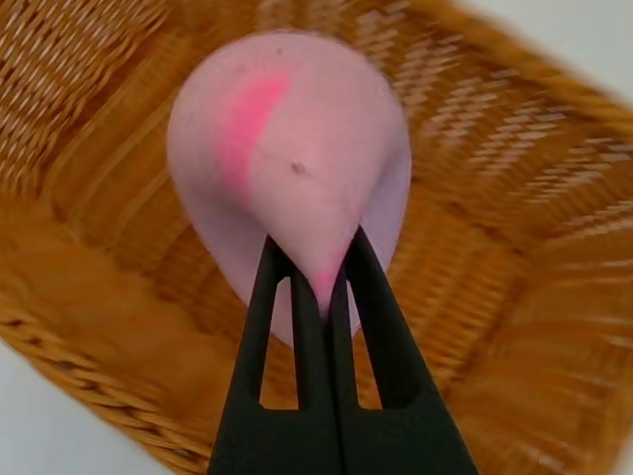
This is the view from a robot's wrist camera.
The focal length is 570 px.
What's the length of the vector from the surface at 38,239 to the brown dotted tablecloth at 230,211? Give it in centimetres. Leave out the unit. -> not found
